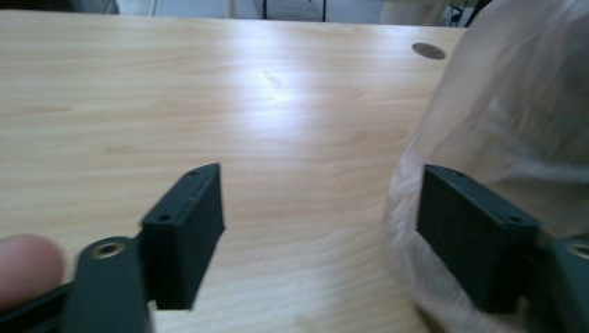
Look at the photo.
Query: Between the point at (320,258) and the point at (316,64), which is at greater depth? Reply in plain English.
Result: The point at (316,64) sits farther back.
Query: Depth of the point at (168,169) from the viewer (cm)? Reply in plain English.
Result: That's 22 cm.
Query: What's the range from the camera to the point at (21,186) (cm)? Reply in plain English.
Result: It's roughly 19 cm from the lens.
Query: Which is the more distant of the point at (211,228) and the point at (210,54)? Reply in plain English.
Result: Looks like the point at (210,54).
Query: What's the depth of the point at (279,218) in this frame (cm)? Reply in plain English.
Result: Roughly 20 cm from the viewpoint.
